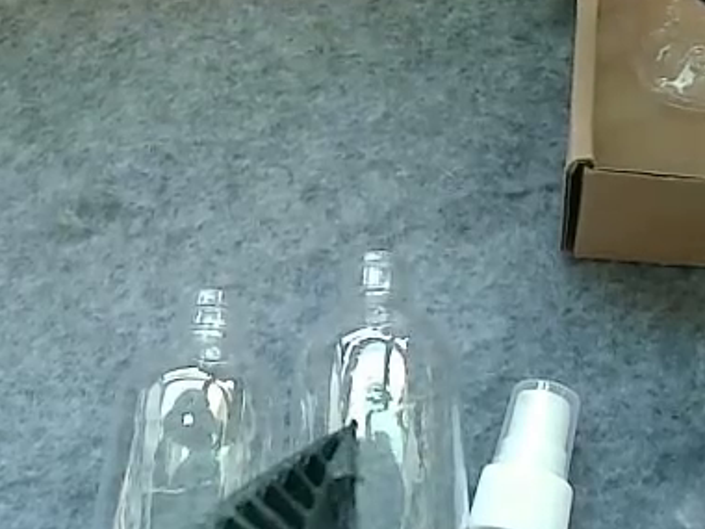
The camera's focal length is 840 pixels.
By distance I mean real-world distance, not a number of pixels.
The distance separating the spot at (80, 511) and the spot at (457, 294) is roughly 118 millimetres.
The spot at (550, 166) is at a depth of 257 millimetres.
From the viewpoint of this photo, the spot at (45, 186) is 284 millimetres away.
